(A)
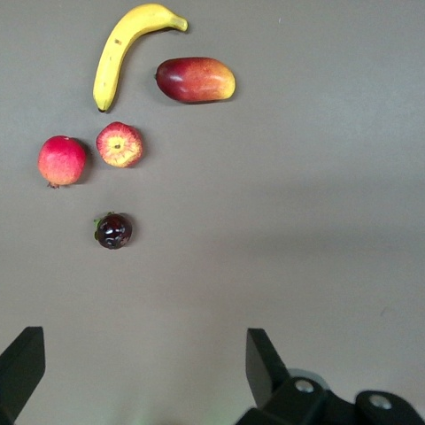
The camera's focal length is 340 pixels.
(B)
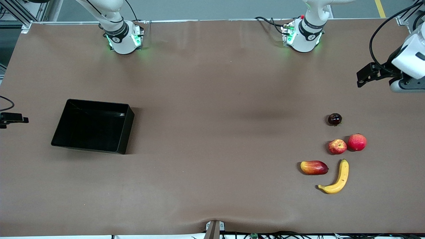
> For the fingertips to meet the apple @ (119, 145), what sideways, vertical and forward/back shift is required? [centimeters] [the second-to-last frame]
6.2 to the left, 13.8 up, 37.5 forward
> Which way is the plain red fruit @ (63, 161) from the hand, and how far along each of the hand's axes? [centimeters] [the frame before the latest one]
15.1 to the left, 11.5 up, 38.1 forward
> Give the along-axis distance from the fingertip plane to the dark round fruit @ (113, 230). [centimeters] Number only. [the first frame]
40.6
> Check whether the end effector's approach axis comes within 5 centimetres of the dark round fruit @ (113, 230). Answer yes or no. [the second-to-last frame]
no
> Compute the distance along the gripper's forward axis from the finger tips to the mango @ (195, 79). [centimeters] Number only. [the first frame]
36.5
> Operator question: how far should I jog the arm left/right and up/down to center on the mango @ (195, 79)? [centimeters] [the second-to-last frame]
5.2 to the right, 23.4 up
